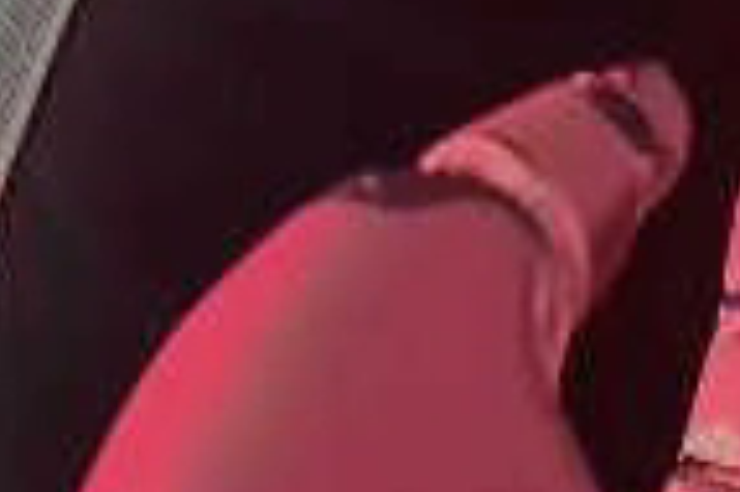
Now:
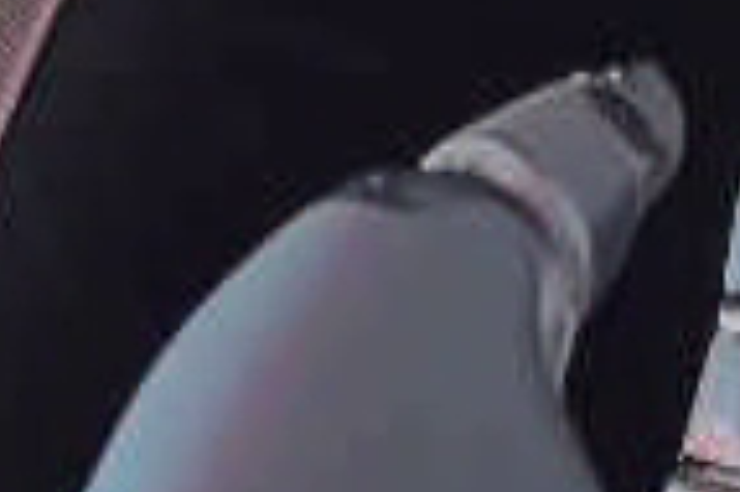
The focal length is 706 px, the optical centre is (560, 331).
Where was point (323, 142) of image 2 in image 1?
[346, 108]
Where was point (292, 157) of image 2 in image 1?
[314, 125]
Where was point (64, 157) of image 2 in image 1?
[87, 140]
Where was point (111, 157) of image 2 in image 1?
[133, 137]
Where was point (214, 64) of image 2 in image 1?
[235, 37]
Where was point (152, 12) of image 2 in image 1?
out of view
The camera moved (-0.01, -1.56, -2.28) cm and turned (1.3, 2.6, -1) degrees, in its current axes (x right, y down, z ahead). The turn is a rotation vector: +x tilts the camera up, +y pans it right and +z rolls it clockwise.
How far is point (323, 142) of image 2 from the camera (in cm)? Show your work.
Same point in image 1: (346, 108)
Lens distortion: too large to triangulate
Estimated depth ≈ 85.4 cm
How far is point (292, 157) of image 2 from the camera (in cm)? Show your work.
Same point in image 1: (314, 125)
Lens distortion: too large to triangulate
Estimated depth ≈ 86.7 cm
